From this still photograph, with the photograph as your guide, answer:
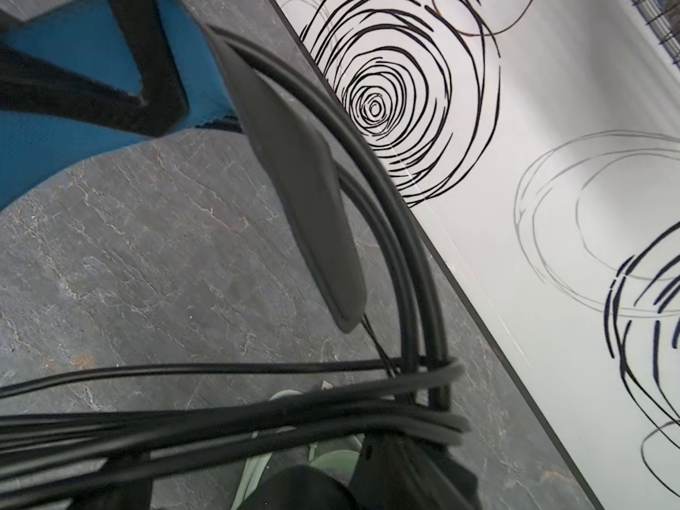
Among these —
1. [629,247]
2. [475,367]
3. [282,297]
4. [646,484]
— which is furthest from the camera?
[646,484]

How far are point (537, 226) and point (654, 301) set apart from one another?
130mm

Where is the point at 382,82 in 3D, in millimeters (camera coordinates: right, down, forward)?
(56, -233, 566)

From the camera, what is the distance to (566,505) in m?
0.56

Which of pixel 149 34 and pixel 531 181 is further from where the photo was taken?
pixel 531 181

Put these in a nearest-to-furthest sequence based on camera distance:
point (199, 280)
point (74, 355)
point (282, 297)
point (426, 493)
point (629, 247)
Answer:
point (426, 493)
point (74, 355)
point (199, 280)
point (282, 297)
point (629, 247)

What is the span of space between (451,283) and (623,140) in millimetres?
235

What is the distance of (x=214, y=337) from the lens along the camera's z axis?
341 millimetres

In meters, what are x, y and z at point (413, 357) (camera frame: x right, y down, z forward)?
(0.020, 0.027, 0.120)

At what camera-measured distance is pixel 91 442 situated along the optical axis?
0.246ft

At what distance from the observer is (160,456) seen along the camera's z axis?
0.08m

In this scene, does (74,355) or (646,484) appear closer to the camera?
(74,355)

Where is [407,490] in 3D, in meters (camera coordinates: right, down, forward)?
(0.012, 0.043, 0.082)

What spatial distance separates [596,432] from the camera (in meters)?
0.59

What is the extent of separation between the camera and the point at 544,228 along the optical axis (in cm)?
52.9

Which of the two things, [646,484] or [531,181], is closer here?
[531,181]

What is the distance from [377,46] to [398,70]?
0.04 metres

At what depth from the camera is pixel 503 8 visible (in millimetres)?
462

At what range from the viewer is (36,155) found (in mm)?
93

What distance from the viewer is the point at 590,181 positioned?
484 mm

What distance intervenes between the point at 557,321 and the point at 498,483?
20.2cm

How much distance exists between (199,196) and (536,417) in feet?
1.68

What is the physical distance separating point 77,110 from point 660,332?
59.5 centimetres
